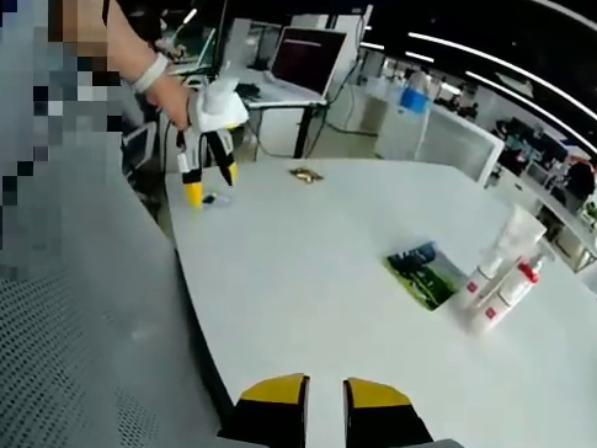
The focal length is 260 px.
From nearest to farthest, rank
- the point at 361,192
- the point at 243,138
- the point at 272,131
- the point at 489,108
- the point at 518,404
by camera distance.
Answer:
the point at 518,404 → the point at 361,192 → the point at 272,131 → the point at 243,138 → the point at 489,108

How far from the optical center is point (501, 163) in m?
1.80

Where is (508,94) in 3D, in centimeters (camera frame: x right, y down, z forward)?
(418.5, -292.8, 357.3)

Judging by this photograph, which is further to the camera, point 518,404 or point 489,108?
point 489,108

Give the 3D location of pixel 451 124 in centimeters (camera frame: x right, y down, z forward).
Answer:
(70.8, -50.2, 103.0)

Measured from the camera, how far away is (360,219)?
479 mm

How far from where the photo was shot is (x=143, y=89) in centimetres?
29.2

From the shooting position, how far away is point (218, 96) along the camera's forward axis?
0.29 meters

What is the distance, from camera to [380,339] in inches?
10.83

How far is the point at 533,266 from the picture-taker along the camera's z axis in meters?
0.24

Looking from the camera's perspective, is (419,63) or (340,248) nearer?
(340,248)

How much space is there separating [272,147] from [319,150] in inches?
33.61

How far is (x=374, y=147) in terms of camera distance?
3378 millimetres

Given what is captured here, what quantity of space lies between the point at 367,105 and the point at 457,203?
3.25 meters

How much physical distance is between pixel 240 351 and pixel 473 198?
88.3 cm

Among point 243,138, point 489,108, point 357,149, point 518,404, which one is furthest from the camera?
point 489,108

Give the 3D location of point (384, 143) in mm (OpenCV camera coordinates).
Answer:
(1002, -988, 2896)

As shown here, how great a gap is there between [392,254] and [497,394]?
28.4 cm

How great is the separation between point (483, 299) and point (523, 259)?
85 mm

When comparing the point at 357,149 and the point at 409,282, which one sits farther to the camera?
the point at 357,149

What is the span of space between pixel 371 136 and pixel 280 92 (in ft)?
10.96

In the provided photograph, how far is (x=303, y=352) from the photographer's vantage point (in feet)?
0.82

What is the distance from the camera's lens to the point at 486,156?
0.96 metres
